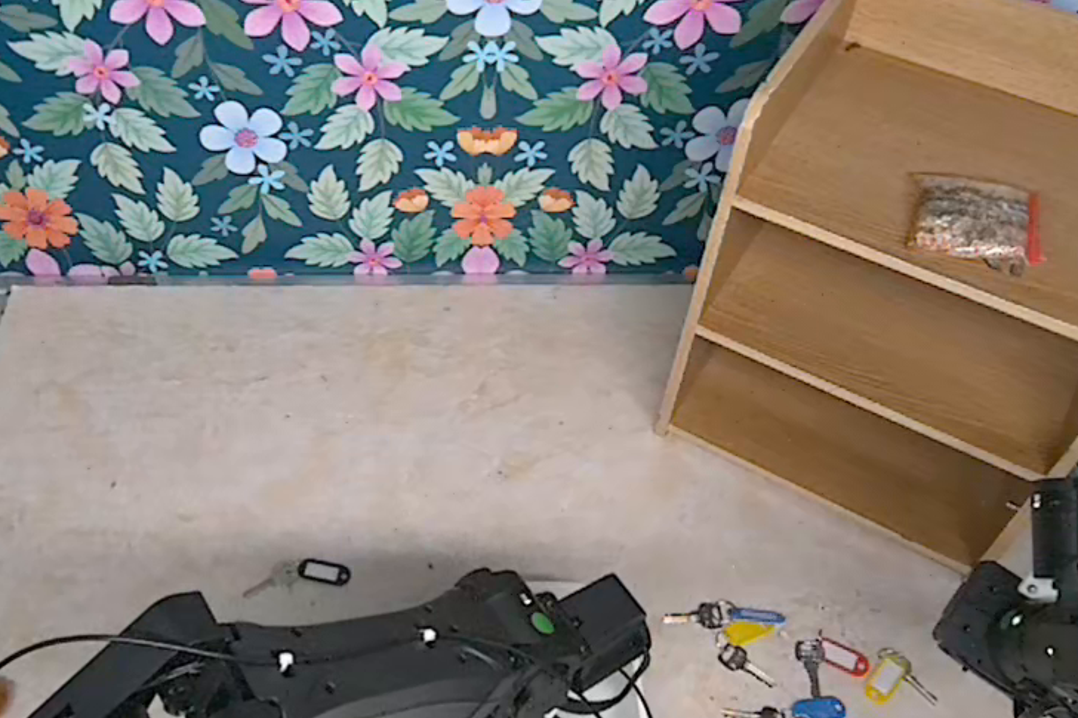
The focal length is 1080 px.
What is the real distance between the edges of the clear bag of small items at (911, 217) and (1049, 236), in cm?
9.7
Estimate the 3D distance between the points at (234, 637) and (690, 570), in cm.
60.8
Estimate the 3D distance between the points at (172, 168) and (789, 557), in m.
0.73
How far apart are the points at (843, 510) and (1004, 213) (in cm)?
33.4
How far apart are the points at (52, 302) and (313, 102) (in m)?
0.38
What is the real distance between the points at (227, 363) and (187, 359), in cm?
4.4
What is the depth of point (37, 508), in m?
1.05
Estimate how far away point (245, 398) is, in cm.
113.4
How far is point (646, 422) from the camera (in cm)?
110.1
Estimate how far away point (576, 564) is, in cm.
100.5
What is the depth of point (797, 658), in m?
0.94
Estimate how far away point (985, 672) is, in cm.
71.1
